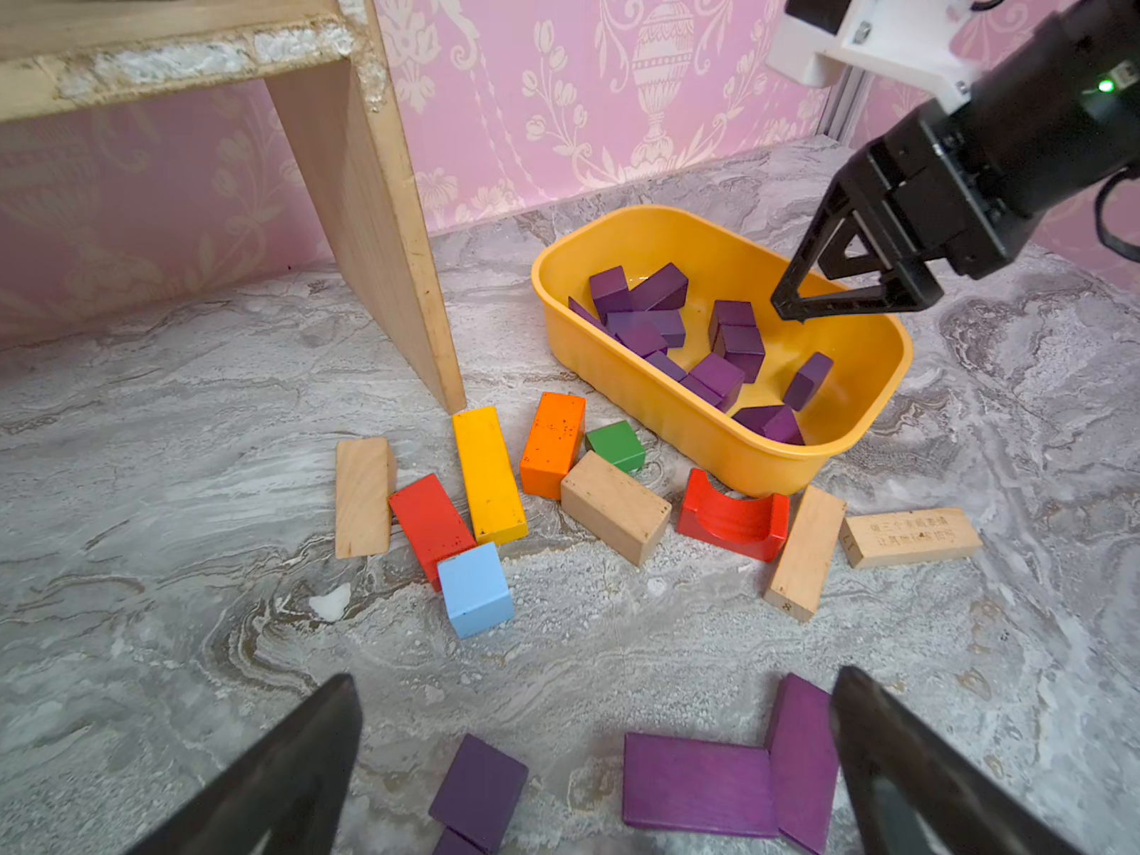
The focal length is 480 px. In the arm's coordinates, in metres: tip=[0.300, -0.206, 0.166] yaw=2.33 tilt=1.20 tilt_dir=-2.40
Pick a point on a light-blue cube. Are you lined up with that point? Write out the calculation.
Light-blue cube: at (477, 595)
Where the gripper would land if it went straight down: (577, 795)
Error right in the picture ≈ -0.052 m
Error up in the picture ≈ 0.071 m
Picture right, in the arm's axes = (cos(yaw), sin(yaw)) = (cos(2.33), sin(2.33)) = (-0.688, 0.725)
Picture up, in the arm's axes = (-sin(yaw), cos(yaw)) = (-0.725, -0.688)
Move = error right · picture right + error up · picture up = -0.052 · (-0.688, 0.725) + 0.071 · (-0.725, -0.688) = (-0.016, -0.087) m
Target = tip + move = (0.300, -0.206) + (-0.016, -0.087) = (0.284, -0.293) m
Distance to move = √((-0.016)² + (-0.087)²) = 0.088 m
Lined up (within 0.02 m)? 0.088 ≥ 0.02, so no
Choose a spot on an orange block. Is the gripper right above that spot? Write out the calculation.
Orange block: at (557, 429)
Where the gripper would land if it went straight down: (577, 795)
Error right in the picture ≈ -0.018 m
Error up in the picture ≈ 0.171 m
Picture right, in the arm's axes = (cos(yaw), sin(yaw)) = (cos(2.33), sin(2.33)) = (-0.688, 0.725)
Picture up, in the arm's axes = (-sin(yaw), cos(yaw)) = (-0.725, -0.688)
Move = error right · picture right + error up · picture up = -0.018 · (-0.688, 0.725) + 0.171 · (-0.725, -0.688) = (-0.112, -0.131) m
Target = tip + move = (0.300, -0.206) + (-0.112, -0.131) = (0.188, -0.337) m
Distance to move = √((-0.112)² + (-0.131)²) = 0.172 m
Lined up (within 0.02 m)? 0.172 ≥ 0.02, so no
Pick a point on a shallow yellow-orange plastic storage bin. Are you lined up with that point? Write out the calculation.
Shallow yellow-orange plastic storage bin: at (643, 236)
Where the gripper would land if it went straight down: (577, 795)
Error right in the picture ≈ 0.045 m
Error up in the picture ≈ 0.363 m
Picture right, in the arm's axes = (cos(yaw), sin(yaw)) = (cos(2.33), sin(2.33)) = (-0.688, 0.725)
Picture up, in the arm's axes = (-sin(yaw), cos(yaw)) = (-0.725, -0.688)
Move = error right · picture right + error up · picture up = 0.045 · (-0.688, 0.725) + 0.363 · (-0.725, -0.688) = (-0.294, -0.217) m
Target = tip + move = (0.300, -0.206) + (-0.294, -0.217) = (0.006, -0.423) m
Distance to move = √((-0.294)² + (-0.217)²) = 0.365 m
Lined up (within 0.02 m)? 0.365 ≥ 0.02, so no
